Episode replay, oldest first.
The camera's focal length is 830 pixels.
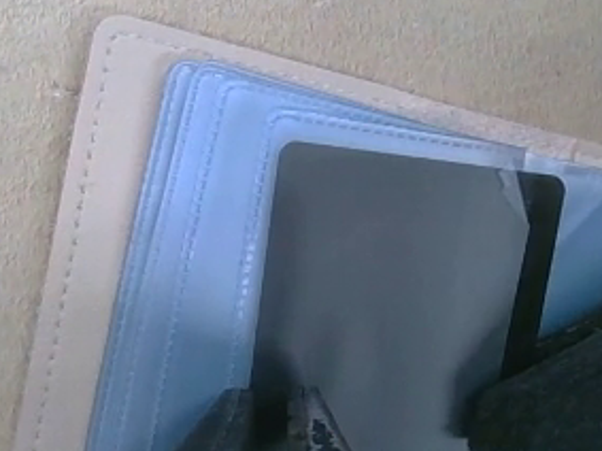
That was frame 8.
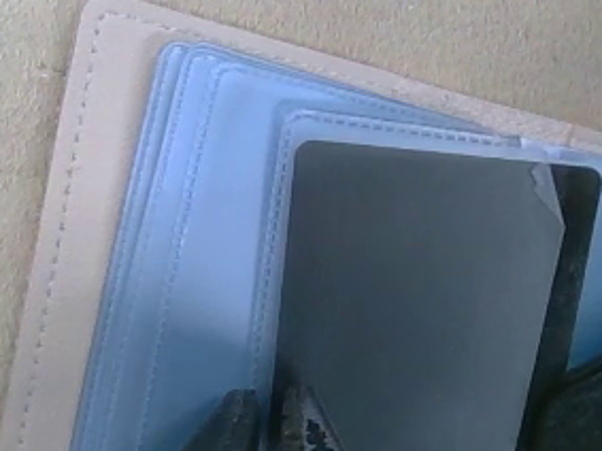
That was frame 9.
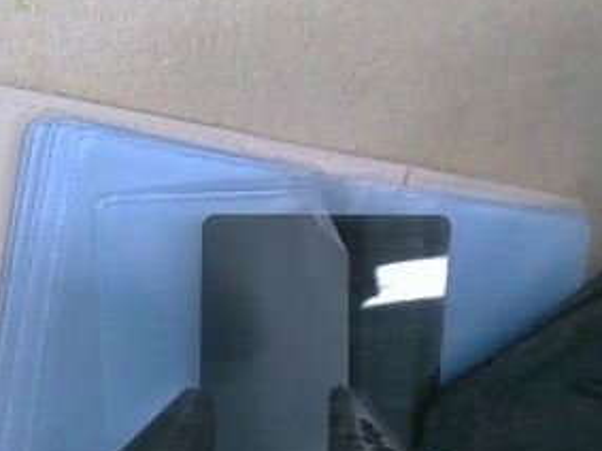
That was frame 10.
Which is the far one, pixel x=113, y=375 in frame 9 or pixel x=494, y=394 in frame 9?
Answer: Pixel x=494, y=394 in frame 9
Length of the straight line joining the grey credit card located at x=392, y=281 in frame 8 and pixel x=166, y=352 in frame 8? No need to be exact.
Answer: 2 inches
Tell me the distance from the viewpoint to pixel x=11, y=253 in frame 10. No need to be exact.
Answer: 7 inches
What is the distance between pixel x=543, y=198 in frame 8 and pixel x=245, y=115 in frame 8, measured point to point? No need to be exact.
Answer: 3 inches
